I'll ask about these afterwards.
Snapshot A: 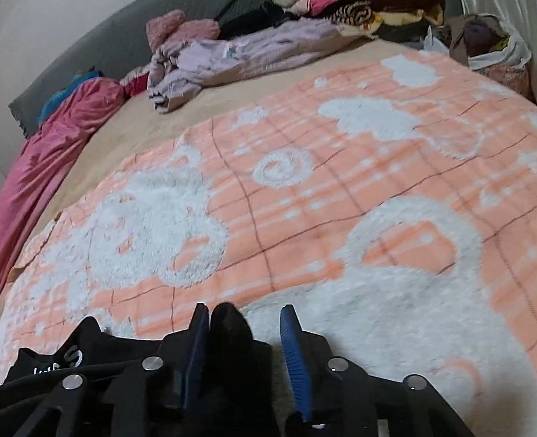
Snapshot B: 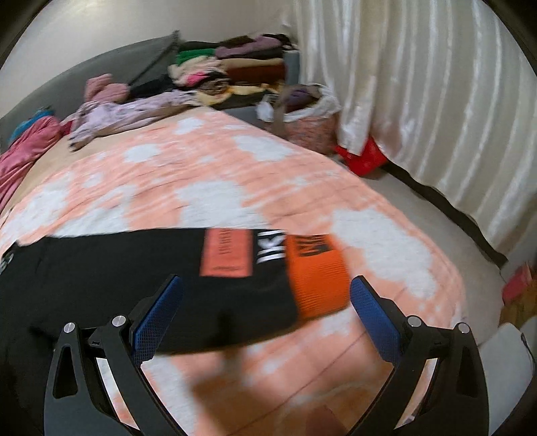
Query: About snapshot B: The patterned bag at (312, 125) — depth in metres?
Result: 1.170 meters
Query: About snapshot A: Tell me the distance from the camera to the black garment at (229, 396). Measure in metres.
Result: 0.106 meters
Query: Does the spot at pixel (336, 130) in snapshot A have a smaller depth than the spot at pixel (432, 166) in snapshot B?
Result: yes
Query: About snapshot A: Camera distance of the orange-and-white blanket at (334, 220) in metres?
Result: 0.195 meters
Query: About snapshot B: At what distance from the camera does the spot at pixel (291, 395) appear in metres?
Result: 0.101 meters
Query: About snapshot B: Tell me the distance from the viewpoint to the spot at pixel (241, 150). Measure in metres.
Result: 0.351 meters
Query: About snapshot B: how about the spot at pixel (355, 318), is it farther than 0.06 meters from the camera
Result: yes
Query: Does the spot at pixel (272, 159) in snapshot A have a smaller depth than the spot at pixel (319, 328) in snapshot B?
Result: no
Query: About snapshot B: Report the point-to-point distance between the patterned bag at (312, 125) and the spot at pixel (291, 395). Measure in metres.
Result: 1.316 meters
